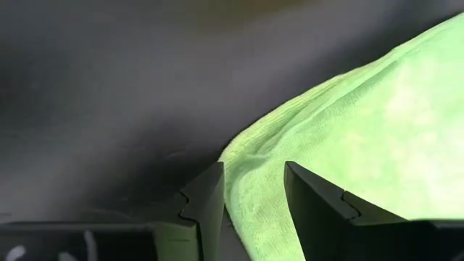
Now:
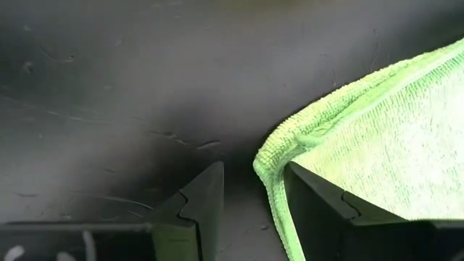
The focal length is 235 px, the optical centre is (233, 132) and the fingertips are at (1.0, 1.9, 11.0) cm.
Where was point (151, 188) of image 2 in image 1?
[124, 198]
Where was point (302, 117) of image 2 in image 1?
[252, 131]
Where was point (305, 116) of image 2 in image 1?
[254, 130]
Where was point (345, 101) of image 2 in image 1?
[290, 113]
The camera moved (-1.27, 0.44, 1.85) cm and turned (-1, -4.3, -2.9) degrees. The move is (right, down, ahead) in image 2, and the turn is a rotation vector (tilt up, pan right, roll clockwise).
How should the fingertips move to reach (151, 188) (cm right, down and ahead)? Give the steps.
Same point in image 1: (124, 198)
Lens distortion: small
Without the rotation = (124, 198) rotated by (1, 4.3, 2.9) degrees = (142, 187)
Disparity in x = 142 - 151 = -9 px, too small to triangulate
Depth ≈ 12.3 cm
Right of the camera = (x - centre x) × depth / focal length = (151 - 233) × 12.3 / 235 = -4.3 cm
Down from the camera = (y - centre y) × depth / focal length = (188 - 132) × 12.3 / 235 = 2.9 cm
From the fingertips = (right, down, depth) - fingertips = (-4.3, 2.9, 12.3) - (1.0, 1.9, 11.0) = (-5.3, 1.0, 1.3) cm
Between the fingers? no
